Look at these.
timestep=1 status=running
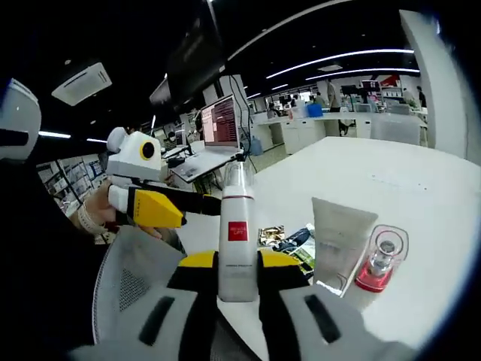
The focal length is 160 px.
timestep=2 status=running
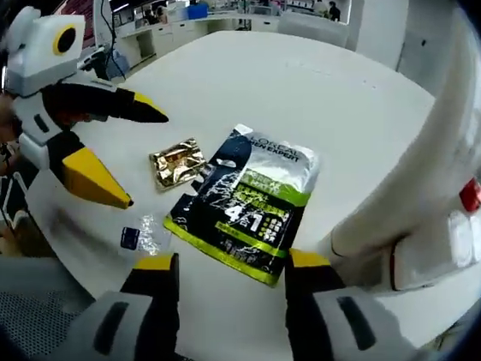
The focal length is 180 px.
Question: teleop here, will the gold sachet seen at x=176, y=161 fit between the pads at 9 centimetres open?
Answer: Yes.

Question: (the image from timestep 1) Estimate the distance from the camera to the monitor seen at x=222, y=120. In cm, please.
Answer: 66.2

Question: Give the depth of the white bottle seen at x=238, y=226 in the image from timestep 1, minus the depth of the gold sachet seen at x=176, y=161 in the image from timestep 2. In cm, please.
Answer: -9.8

